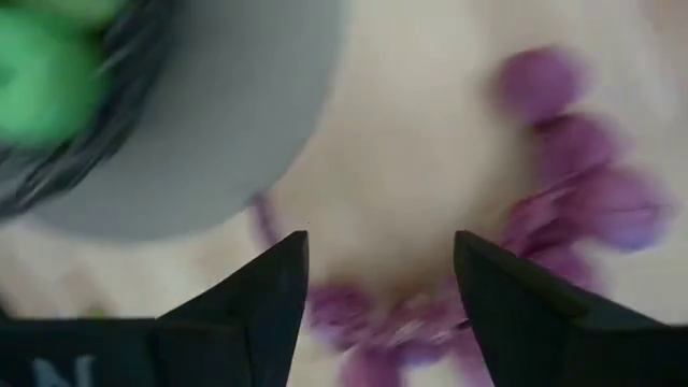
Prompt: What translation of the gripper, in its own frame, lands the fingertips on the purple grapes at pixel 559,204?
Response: Right: 4.5 in, down: 0.8 in and forward: 3.5 in

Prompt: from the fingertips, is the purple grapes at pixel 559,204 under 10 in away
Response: Yes

